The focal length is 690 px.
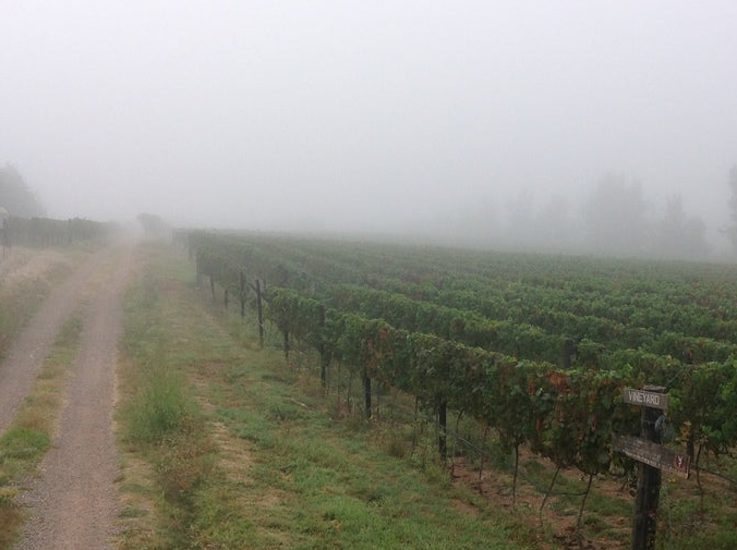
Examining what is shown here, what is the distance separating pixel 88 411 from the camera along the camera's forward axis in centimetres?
1660

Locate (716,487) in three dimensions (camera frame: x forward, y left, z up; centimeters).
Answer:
(1151, -614, -376)

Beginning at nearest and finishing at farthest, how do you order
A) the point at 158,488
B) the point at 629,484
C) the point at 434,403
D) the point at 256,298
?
the point at 629,484
the point at 158,488
the point at 434,403
the point at 256,298

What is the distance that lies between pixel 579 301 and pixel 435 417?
9.40 m

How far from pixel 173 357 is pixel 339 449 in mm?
9768

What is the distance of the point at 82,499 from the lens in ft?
36.6

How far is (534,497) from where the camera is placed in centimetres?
1163

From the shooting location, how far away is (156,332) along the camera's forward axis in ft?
86.8

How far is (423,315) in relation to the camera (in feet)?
62.8

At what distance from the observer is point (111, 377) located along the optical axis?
1999 cm

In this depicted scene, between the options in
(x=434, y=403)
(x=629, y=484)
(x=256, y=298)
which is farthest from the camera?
(x=256, y=298)

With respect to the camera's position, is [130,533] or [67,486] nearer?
[130,533]

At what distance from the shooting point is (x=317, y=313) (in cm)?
1964

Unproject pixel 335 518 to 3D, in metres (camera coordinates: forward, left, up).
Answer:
(10.23, 0.47, -3.61)

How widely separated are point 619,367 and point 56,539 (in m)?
9.22

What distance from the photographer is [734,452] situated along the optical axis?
44.2 ft

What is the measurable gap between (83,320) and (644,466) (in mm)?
26147

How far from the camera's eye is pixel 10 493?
36.6ft

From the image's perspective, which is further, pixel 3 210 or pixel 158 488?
pixel 3 210

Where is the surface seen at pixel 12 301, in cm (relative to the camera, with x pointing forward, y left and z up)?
(2930, 1411, -108)

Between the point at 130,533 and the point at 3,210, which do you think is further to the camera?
the point at 3,210

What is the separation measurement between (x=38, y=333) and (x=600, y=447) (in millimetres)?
22735

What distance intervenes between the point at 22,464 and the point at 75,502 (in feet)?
7.21
